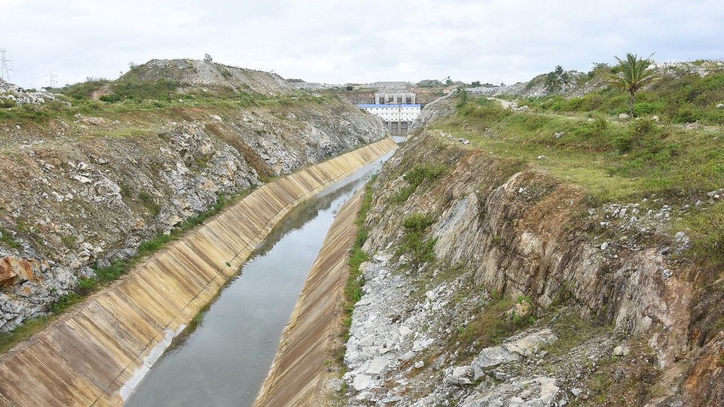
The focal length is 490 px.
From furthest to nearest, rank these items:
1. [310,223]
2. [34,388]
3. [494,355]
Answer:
[310,223] > [34,388] > [494,355]

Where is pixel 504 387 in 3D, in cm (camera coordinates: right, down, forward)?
(476, 613, 1636)

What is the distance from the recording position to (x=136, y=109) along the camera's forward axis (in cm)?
6412

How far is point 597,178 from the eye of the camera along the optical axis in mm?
23891

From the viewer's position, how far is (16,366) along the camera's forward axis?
24.6 metres

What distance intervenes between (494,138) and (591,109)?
8.74m

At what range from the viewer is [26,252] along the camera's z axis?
98.2ft

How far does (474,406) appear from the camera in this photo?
16625 mm

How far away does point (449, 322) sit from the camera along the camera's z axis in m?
23.7

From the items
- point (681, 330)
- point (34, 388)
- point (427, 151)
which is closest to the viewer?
point (681, 330)

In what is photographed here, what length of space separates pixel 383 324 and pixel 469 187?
1177cm

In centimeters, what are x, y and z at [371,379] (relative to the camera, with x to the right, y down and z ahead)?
(43, 816, 2275)

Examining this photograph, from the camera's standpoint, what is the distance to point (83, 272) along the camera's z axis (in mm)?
33406

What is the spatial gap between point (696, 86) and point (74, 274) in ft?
147

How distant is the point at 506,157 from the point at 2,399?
3079cm

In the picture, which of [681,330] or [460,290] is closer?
[681,330]

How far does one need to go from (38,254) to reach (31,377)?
8.99m

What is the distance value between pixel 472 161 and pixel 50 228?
30.0 metres

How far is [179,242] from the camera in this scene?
4391cm

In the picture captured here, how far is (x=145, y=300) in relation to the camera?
3488 centimetres

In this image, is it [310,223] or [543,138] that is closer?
[543,138]

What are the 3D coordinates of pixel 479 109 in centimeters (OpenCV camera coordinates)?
(1500, -1196, 6278)
